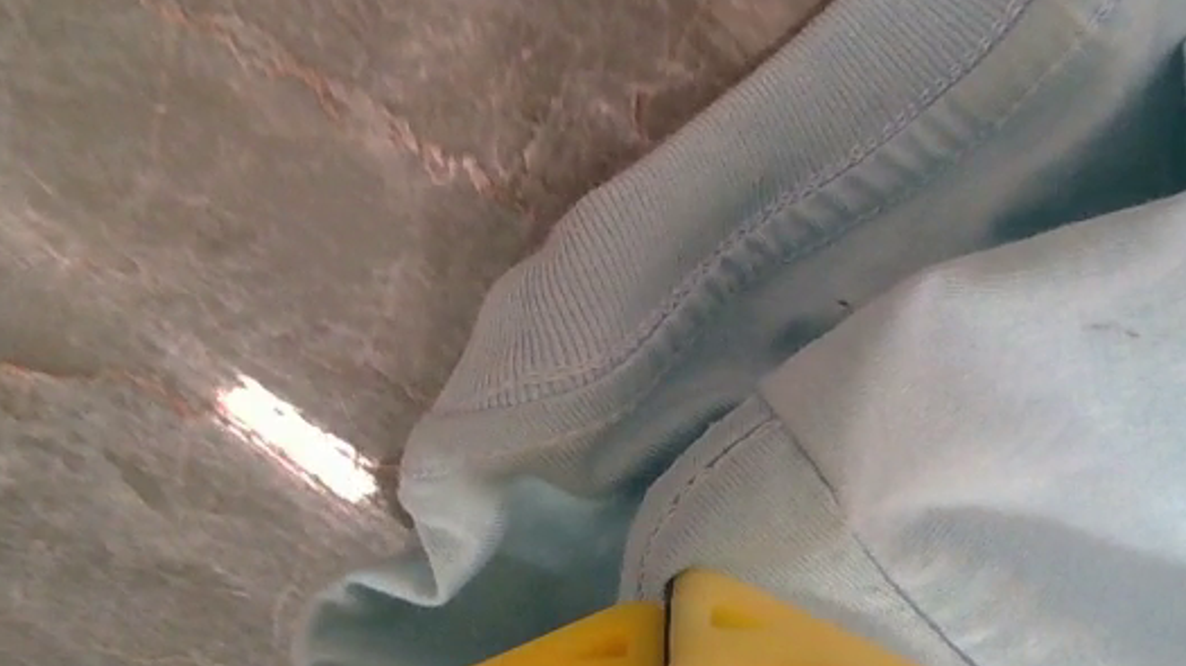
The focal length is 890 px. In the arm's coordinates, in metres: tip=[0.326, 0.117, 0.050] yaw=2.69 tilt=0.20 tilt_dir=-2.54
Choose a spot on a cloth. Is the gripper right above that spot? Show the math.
Cloth: pixel (974, 344)
Going straight down, the gripper lands at: (656, 560)
Gap right in the picture ~ 0.042 m
Gap up in the picture ~ 0.021 m
Picture right, in the arm's axes = (cos(yaw), sin(yaw)) = (cos(2.69), sin(2.69)) = (-0.900, 0.436)
Picture up, in the arm's axes = (-sin(yaw), cos(yaw)) = (-0.436, -0.900)
Move = gap right * picture right + gap up * picture up = 0.042 * (-0.900, 0.436) + 0.021 * (-0.436, -0.900) = (-0.047, -0.001) m
Target = tip + move = (0.326, 0.117) + (-0.047, -0.001) = (0.279, 0.116) m
Length of the move = sqrt((-0.047)**2 + (-0.001)**2) = 0.047 m
Lined up (within 0.02 m)? 0.047 >= 0.02, so no
